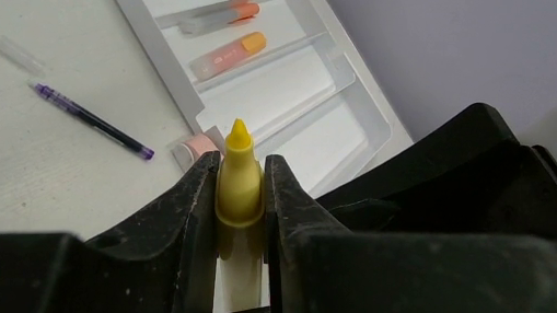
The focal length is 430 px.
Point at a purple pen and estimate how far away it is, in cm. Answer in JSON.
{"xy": [45, 92], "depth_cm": 35.9}
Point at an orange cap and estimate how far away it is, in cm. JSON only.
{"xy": [254, 41], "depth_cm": 52.4}
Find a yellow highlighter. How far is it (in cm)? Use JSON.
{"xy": [238, 198], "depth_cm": 11.4}
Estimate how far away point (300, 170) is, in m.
0.52
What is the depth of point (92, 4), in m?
0.43
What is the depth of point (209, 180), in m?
0.12
